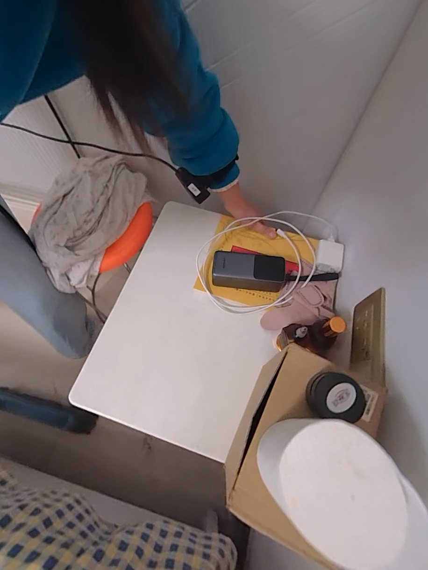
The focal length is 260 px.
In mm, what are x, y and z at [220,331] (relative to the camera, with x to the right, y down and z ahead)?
(13, 87, 488)

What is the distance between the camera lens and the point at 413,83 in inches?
13.50

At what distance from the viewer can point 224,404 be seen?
435 millimetres

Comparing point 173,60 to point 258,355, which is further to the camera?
point 258,355

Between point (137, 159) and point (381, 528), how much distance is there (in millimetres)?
751

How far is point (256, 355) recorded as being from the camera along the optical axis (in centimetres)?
46.9

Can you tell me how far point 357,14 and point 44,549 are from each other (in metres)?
0.835

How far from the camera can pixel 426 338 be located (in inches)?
11.53

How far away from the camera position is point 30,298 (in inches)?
21.08

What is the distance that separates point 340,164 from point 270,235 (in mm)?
189

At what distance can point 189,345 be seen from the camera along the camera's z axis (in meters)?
0.482

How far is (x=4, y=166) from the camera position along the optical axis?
87.9 centimetres

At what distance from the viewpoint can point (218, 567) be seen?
1.326 ft

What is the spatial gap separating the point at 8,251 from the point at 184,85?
406 millimetres

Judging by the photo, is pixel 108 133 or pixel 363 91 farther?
pixel 108 133

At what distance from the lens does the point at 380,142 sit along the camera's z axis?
1.325ft

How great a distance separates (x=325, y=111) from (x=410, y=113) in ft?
0.691

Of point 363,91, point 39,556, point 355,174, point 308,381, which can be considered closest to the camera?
point 308,381

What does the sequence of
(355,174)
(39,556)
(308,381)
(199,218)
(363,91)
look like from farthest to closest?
1. (199,218)
2. (355,174)
3. (363,91)
4. (39,556)
5. (308,381)

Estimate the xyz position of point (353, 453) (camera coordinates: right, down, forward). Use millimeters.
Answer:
(88, 107, 166)

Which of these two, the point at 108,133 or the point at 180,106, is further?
the point at 108,133

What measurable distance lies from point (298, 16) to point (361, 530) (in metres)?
0.581

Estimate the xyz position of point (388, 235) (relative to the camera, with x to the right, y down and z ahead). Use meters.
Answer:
(0.260, -0.074, 0.393)
